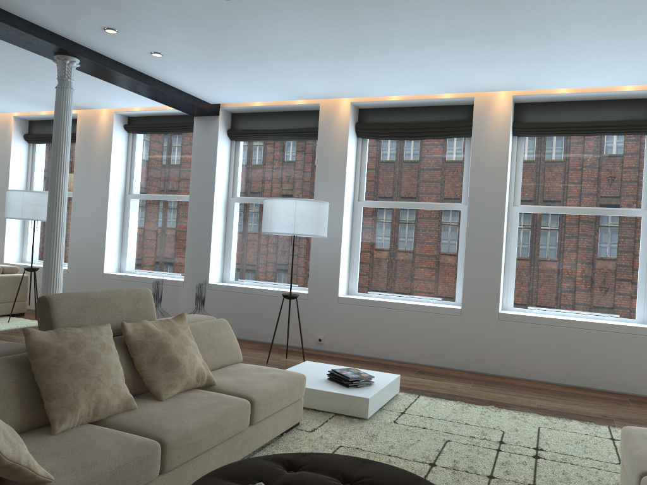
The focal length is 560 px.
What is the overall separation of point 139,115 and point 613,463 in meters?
7.28

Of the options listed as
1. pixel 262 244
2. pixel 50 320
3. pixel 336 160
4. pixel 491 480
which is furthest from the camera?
pixel 262 244

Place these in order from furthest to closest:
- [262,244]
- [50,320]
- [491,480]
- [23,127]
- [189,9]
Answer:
[23,127], [262,244], [189,9], [491,480], [50,320]

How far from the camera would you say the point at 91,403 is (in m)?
2.58

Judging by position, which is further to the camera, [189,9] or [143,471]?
[189,9]

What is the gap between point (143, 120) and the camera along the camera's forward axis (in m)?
8.24

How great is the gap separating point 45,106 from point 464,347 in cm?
657

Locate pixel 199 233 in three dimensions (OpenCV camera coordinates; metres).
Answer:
(-1.65, -0.11, 7.46)

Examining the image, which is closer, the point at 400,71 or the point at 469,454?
the point at 469,454

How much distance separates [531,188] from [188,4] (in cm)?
409

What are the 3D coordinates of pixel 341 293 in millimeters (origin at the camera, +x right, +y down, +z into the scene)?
(218, 616, 6781)

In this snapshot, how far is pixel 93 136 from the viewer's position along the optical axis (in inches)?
323

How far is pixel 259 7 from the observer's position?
4.13m

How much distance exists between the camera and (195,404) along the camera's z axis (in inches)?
117

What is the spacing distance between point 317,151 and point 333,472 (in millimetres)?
4997

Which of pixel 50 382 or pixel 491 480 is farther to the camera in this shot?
pixel 491 480

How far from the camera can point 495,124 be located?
19.9 ft

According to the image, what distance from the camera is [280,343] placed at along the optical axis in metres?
6.96

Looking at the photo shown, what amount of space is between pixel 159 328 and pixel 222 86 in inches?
150

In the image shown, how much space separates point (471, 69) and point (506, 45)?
2.15 ft

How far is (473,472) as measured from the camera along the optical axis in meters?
3.24

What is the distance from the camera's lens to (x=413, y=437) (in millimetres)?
3783

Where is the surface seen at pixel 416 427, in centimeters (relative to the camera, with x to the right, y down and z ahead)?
(66, 132, 399)
